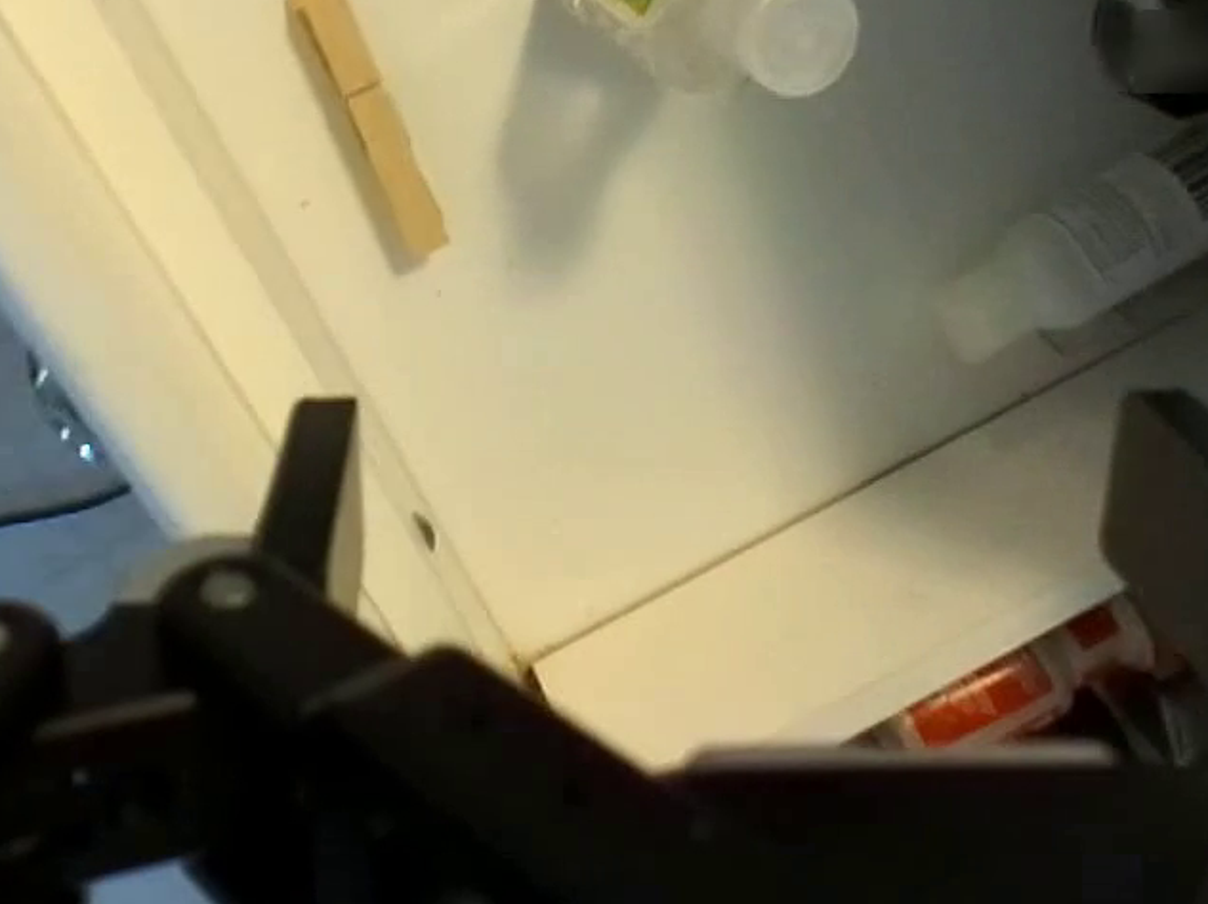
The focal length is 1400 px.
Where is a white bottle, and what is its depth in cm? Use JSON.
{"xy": [1130, 229], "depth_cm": 40.1}
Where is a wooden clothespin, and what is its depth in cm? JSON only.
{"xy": [367, 119], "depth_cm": 34.2}
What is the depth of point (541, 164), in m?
0.368
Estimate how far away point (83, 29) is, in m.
0.248
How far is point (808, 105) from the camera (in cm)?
38.4
